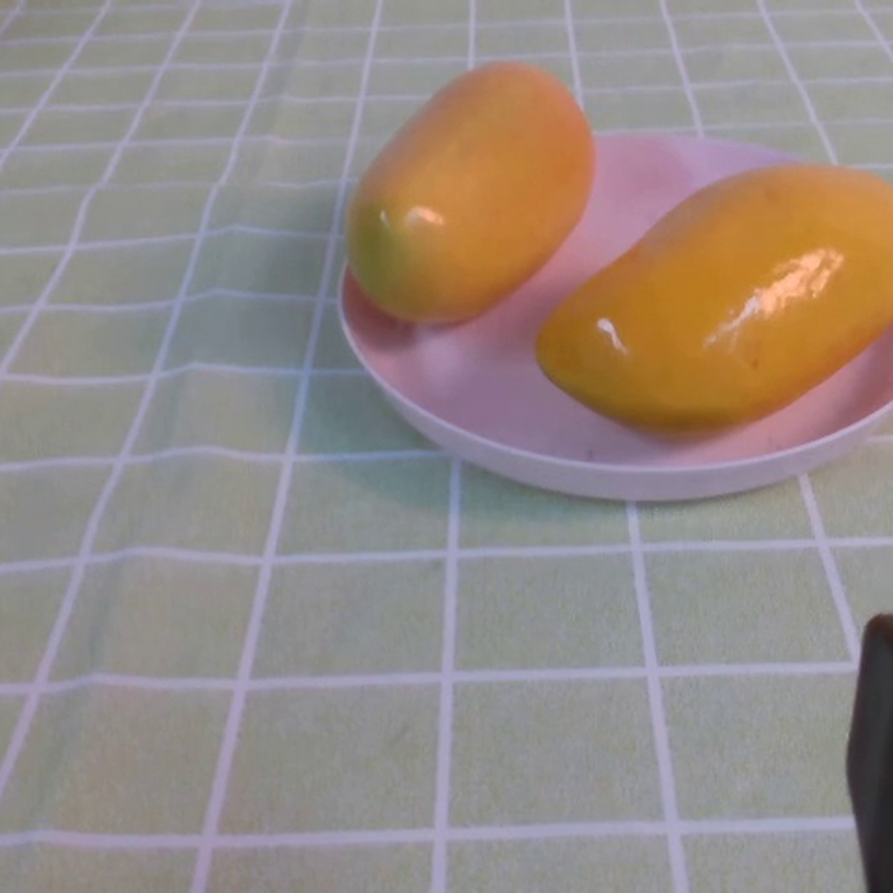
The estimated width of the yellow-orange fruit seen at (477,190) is 2.3in.
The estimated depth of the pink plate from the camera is 13.4in.
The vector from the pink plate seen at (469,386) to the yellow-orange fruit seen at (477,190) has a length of 2.3in.
